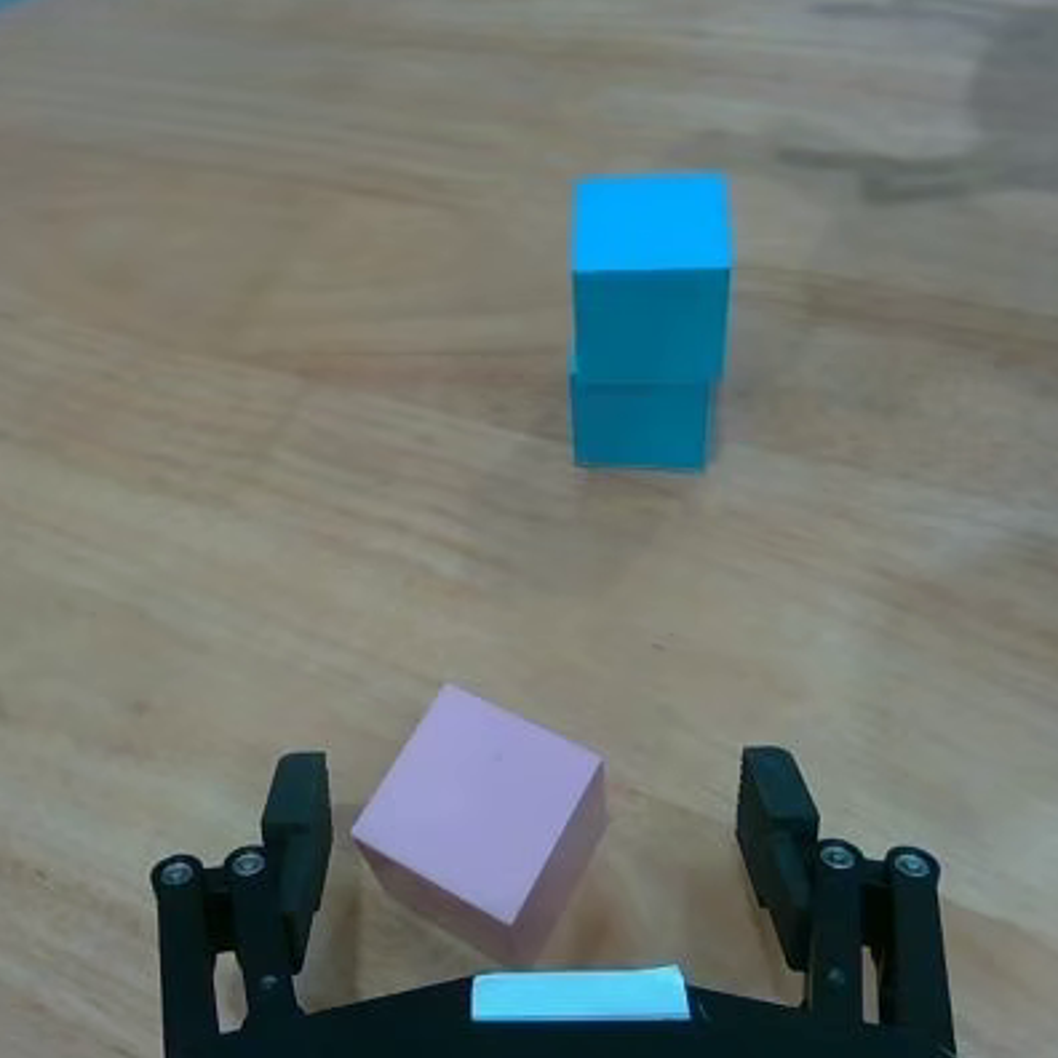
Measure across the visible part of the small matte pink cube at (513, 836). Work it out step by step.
True size ≈ 3.8 cm
Edge pixels: (394, 762), (579, 878)
Size in pixels = √((579 - 394)² + (878 - 762)²) = 218 px
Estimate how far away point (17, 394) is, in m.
0.286
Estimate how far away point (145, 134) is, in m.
0.361
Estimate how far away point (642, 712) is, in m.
0.205
